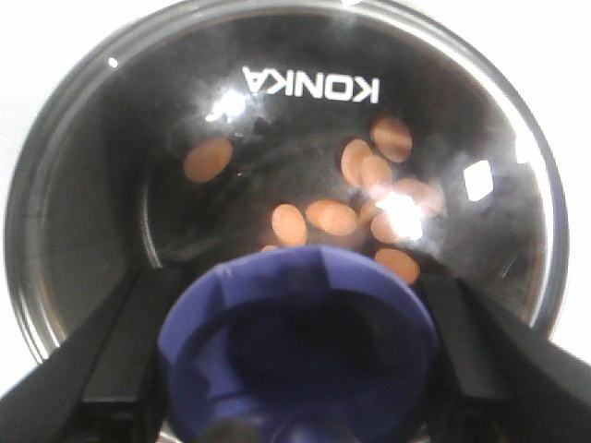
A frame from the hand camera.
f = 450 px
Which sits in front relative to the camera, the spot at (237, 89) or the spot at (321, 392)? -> spot at (321, 392)
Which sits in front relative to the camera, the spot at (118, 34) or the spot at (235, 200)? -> spot at (118, 34)
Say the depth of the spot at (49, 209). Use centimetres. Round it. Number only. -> 15
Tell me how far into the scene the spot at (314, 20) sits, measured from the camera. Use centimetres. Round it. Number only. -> 14
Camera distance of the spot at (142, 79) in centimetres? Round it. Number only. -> 16
